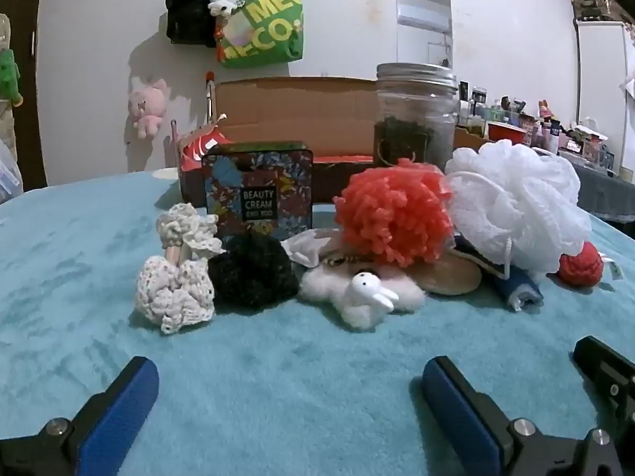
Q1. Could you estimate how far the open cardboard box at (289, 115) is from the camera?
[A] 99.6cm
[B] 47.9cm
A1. B

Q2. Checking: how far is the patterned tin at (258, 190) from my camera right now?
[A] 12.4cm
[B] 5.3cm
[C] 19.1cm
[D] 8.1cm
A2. C

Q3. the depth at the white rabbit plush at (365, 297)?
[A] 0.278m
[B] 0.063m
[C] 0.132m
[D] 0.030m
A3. C

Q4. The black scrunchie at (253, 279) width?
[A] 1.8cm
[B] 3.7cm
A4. B

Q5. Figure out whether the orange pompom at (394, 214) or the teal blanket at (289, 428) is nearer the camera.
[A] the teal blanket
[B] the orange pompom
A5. A

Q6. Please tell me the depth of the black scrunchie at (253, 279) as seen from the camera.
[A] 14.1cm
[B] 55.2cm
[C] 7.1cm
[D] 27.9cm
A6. A

